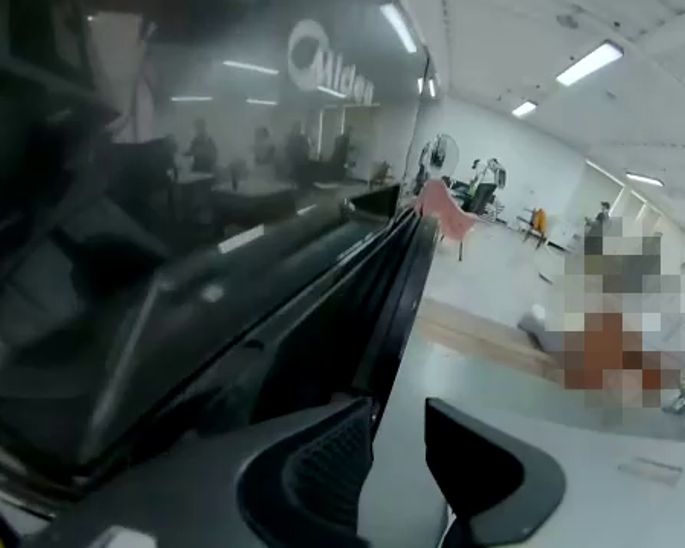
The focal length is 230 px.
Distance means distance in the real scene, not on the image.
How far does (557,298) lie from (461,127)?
452.6cm

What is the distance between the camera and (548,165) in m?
3.862

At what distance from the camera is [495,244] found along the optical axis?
10.949 ft

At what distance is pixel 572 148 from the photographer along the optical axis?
338.0 cm

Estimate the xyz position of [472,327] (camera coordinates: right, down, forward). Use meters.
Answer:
(0.859, 0.358, 1.348)

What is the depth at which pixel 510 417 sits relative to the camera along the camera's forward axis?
25.77 inches

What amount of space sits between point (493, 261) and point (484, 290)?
0.974 metres

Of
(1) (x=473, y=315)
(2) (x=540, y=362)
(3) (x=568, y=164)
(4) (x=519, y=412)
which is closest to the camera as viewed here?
(4) (x=519, y=412)

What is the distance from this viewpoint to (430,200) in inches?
85.52

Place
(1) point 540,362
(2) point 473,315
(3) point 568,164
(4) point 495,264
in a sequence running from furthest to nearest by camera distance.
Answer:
(3) point 568,164 → (4) point 495,264 → (2) point 473,315 → (1) point 540,362

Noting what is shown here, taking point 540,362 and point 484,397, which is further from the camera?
point 540,362

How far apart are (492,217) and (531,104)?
8.732ft

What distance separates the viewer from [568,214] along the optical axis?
3.999 metres

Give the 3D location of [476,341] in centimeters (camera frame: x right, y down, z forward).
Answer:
(77.4, 39.4, 115.4)

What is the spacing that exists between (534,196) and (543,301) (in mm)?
3987

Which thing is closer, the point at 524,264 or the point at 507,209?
the point at 524,264

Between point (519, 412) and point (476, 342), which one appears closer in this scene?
point (519, 412)

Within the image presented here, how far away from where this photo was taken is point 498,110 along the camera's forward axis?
395.1 cm

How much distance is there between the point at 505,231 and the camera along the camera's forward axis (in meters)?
4.356

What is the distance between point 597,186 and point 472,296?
5.704m

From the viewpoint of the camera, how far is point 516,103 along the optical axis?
3288 millimetres

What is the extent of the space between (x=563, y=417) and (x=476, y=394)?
0.489 m

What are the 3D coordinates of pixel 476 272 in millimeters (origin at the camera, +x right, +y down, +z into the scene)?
(1506, -35, 2312)
